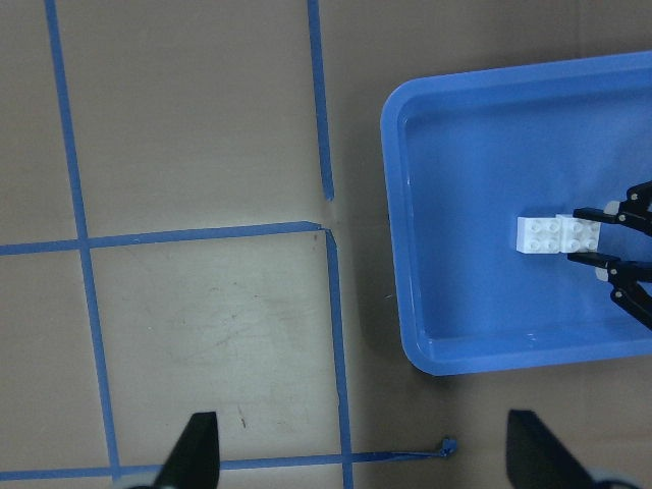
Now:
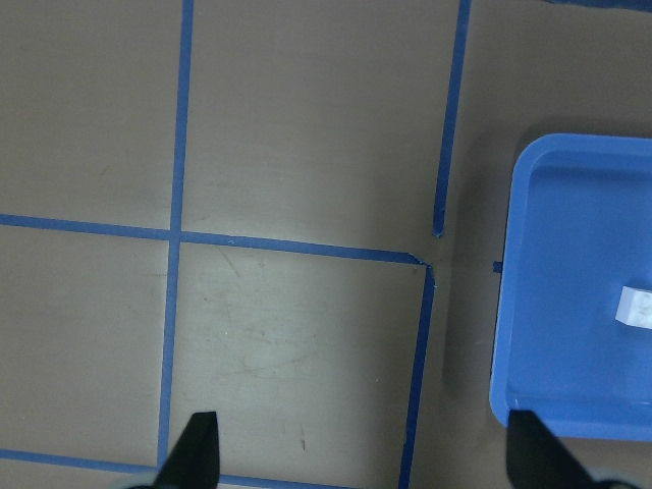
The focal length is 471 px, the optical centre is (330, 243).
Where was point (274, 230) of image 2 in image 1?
[175, 222]
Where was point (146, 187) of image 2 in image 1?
[48, 203]
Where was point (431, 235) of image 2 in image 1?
[324, 200]
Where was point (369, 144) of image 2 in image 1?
[247, 124]
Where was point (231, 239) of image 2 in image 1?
[137, 238]
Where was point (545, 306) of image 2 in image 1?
[446, 249]
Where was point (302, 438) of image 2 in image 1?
[240, 416]
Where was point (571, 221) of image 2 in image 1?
[453, 163]
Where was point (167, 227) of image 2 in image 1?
[74, 237]
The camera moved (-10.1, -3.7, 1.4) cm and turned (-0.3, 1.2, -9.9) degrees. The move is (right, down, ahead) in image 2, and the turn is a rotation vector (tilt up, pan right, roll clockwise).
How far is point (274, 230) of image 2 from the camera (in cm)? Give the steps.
In image 1: (175, 222)
Lens distortion: small
Without the rotation = (175, 222) rotated by (0.3, -1.2, 9.9) degrees = (170, 192)
Parallax in x = 170 − 274 = -104 px
Pixels from centre = 170 − 330 = -160 px
Depth = (focal length × move right − pixels from centre × move ahead) ÷ parallax = (471 × (-10.1) − (-160) × 1.4) ÷ (-104) = (-4757.1 − (-224)) ÷ (-104) = -4533.1 ÷ (-104) = 43.6 cm
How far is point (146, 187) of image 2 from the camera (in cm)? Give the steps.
In image 1: (48, 203)
Lens distortion: small
Without the rotation = (48, 203) rotated by (0.3, -1.2, 9.9) degrees = (46, 151)
Parallax in x = 46 − 146 = -100 px
Pixels from centre = 46 − 330 = -284 px
Depth = (focal length × move right − pixels from centre × move ahead) ÷ parallax = (471 × (-10.1) − (-284) × 1.4) ÷ (-100) = (-4757.1 − (-397.6)) ÷ (-100) = -4359.5 ÷ (-100) = 43.6 cm
